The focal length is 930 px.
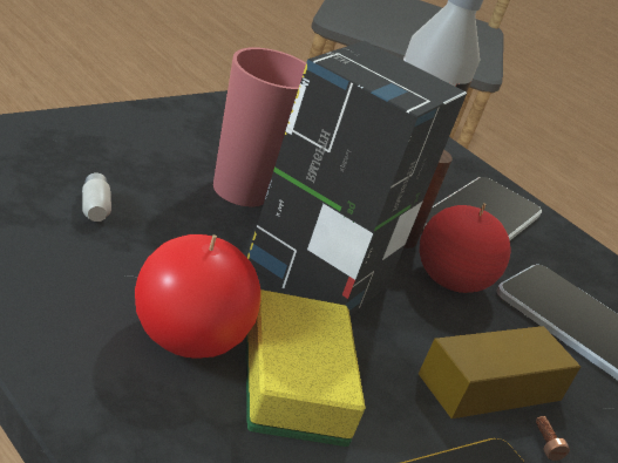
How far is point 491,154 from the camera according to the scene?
2.854 m

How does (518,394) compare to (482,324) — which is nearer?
(518,394)

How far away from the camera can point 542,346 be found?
65.0 centimetres

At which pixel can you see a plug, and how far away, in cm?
(96,197), 67.0 cm

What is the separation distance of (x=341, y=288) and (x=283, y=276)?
0.162 ft

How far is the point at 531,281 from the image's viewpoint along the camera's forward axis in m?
0.770

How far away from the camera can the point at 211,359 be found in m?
0.593

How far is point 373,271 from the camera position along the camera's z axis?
2.182ft

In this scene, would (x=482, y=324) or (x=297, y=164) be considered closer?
(x=297, y=164)

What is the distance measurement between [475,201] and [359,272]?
259mm

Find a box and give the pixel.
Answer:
(352,174)

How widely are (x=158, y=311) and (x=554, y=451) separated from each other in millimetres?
267

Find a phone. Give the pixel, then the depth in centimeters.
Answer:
(599, 334), 73.2 centimeters

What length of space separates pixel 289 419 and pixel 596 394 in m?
0.257

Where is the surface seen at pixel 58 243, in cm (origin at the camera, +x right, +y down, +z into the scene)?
(-17.6, 0.8, 64.7)

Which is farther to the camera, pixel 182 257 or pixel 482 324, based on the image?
pixel 482 324

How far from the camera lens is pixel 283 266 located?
0.671m

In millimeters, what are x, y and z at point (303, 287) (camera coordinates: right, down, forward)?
(-4, 40, 667)

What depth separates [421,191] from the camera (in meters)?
0.662

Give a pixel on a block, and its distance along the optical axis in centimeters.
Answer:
[497, 370], 61.2 centimeters

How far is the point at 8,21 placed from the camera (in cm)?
268.1
